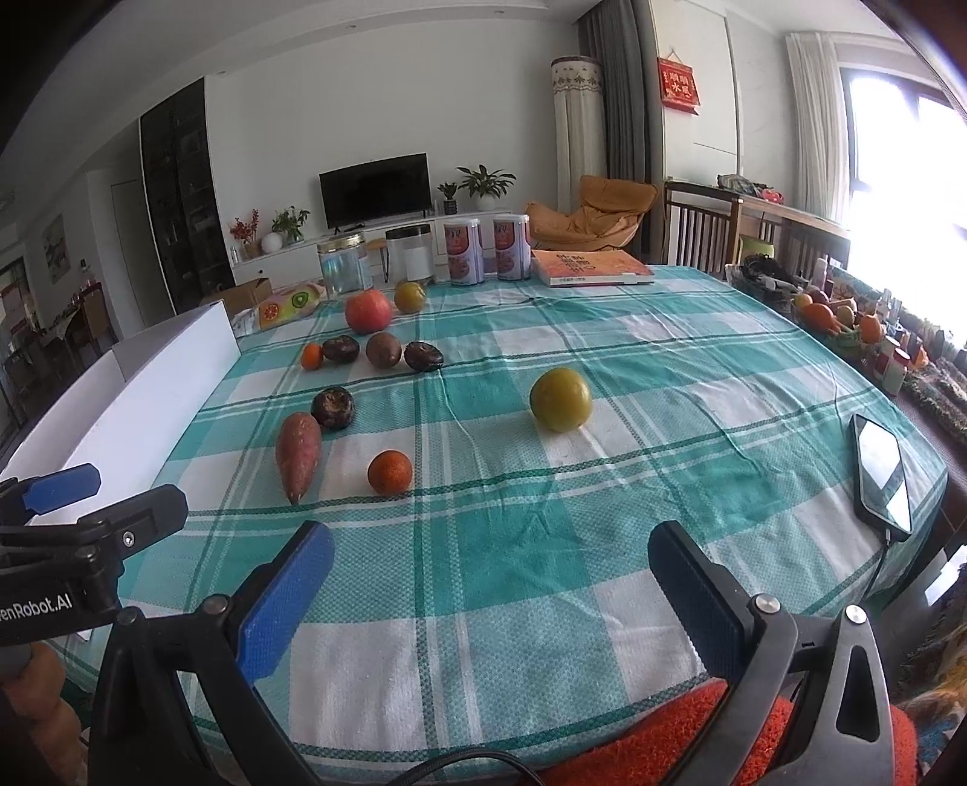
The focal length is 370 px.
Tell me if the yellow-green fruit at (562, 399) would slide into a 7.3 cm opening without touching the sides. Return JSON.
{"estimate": true}
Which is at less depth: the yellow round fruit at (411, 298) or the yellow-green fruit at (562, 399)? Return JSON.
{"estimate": "yellow-green fruit"}
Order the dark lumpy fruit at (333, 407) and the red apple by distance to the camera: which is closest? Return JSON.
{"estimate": "dark lumpy fruit"}
